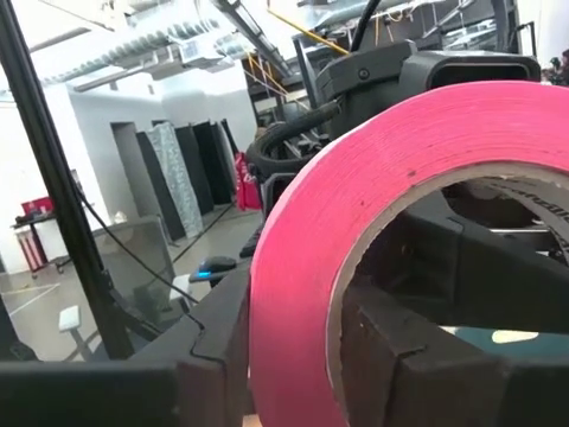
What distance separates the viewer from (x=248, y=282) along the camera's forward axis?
0.295ft

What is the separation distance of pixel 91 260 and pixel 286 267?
0.610 m

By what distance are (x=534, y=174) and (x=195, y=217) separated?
5.523m

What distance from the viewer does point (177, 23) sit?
4385 millimetres

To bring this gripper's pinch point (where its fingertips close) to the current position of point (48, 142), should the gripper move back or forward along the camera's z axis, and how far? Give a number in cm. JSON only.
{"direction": "forward", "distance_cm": 46.3}

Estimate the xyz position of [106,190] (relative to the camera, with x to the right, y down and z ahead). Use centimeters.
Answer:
(-242.9, -31.5, 502.5)

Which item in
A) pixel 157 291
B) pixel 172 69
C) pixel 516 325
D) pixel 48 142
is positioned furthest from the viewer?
pixel 172 69

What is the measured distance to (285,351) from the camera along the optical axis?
87 millimetres

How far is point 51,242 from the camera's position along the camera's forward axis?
5255 millimetres

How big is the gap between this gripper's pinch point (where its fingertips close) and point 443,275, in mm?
48

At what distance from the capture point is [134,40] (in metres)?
4.462

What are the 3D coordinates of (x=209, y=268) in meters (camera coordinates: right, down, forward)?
(-0.239, 0.174, 1.194)

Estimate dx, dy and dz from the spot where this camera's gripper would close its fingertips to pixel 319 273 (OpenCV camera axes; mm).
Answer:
(7, -6, -23)

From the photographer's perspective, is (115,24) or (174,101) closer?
(115,24)

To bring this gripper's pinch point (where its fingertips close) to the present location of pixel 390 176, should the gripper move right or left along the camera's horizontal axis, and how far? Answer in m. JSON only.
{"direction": "right", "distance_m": 0.022}

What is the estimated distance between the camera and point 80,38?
444.7cm

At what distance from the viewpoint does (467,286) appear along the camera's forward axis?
112 millimetres

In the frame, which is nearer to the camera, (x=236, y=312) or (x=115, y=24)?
(x=236, y=312)

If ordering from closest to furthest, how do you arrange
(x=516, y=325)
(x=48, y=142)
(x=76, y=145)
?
(x=516, y=325) < (x=48, y=142) < (x=76, y=145)

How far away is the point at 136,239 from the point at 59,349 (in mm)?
1549

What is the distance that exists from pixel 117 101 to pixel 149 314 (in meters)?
4.326

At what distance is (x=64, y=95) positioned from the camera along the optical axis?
187.06 inches

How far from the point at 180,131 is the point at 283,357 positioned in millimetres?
5926

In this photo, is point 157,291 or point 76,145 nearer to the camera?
point 157,291

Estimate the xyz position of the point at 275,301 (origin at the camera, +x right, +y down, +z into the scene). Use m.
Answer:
(-0.002, 0.020, 0.086)

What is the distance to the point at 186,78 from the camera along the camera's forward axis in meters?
5.591

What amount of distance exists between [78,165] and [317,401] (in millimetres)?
5517
